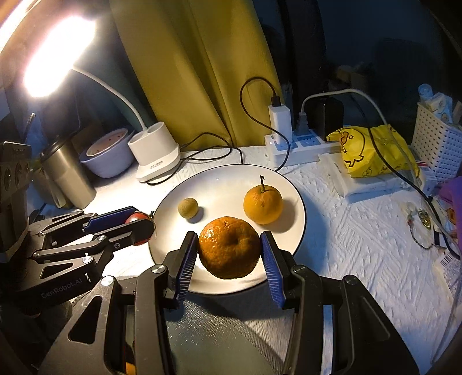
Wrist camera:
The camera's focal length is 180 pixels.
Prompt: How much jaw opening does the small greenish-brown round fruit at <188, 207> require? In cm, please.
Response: 2.8cm

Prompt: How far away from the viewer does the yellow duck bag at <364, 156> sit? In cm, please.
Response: 17.1cm

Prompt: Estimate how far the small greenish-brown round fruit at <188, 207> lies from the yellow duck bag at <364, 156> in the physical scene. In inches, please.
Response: 9.1in

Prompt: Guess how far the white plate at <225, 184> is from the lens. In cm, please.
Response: 24.9cm

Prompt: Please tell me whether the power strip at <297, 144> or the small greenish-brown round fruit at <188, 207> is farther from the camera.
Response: the power strip

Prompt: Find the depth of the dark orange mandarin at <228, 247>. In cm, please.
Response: 10.3cm

